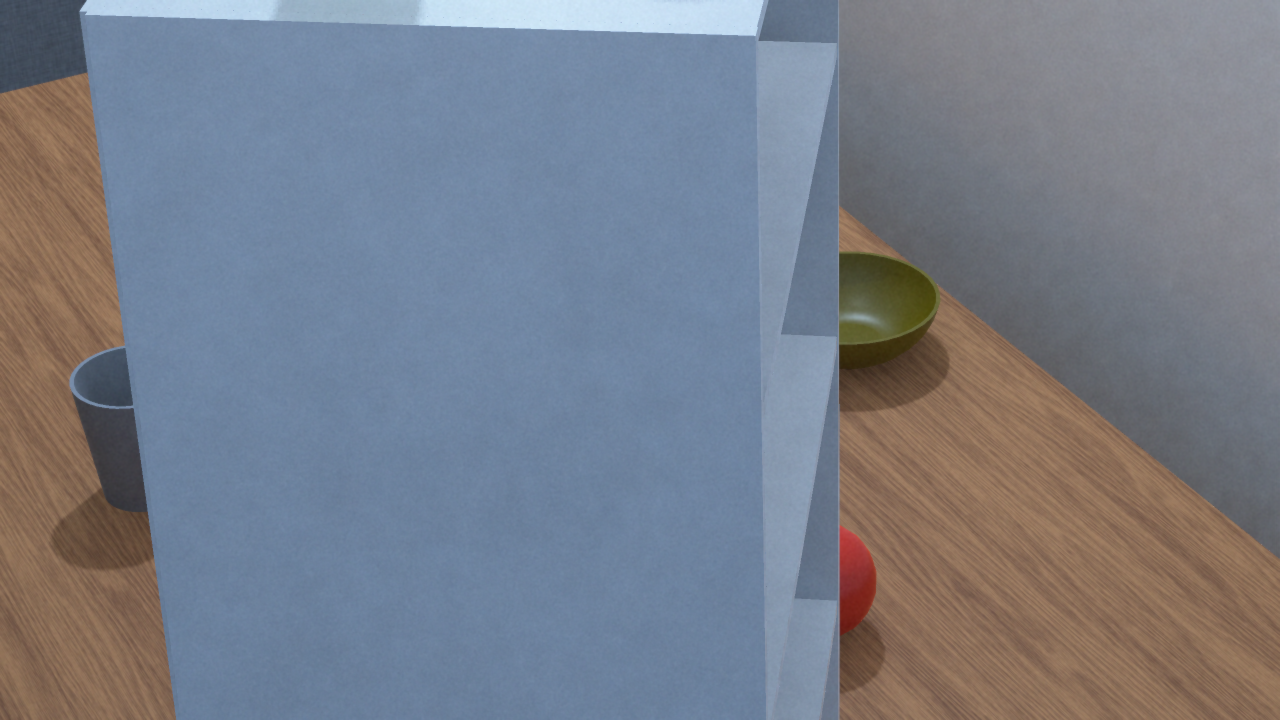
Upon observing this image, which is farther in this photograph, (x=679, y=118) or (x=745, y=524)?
(x=745, y=524)

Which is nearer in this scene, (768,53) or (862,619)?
(768,53)

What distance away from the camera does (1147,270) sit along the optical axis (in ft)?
7.66

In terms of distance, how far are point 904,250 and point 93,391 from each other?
31.29 inches

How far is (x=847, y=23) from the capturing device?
265.0 centimetres

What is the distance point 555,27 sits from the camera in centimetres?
119.1

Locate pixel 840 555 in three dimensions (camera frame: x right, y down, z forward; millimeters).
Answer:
(124, 121, 1963)

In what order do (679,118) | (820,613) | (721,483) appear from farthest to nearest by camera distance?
(820,613) → (721,483) → (679,118)

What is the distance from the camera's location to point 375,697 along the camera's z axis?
136.8cm

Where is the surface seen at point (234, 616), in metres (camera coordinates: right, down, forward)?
(-0.174, 0.110, 1.356)

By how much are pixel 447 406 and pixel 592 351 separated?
2.66 inches

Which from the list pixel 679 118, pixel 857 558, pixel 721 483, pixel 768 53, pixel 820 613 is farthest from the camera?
pixel 857 558

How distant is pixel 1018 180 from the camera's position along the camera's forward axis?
2.47 meters

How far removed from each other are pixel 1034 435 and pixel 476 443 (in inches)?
37.95

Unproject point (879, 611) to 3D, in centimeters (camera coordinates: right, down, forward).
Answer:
(15.3, 16.1, 202.3)

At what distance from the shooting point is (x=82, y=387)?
2140 millimetres

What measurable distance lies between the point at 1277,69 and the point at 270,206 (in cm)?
105.3

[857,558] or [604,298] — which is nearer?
[604,298]

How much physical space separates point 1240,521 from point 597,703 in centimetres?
106.3

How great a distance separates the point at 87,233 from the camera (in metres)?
2.49

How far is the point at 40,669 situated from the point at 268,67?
875mm

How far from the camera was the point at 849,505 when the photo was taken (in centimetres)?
212.7

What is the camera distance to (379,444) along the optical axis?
1.30 meters
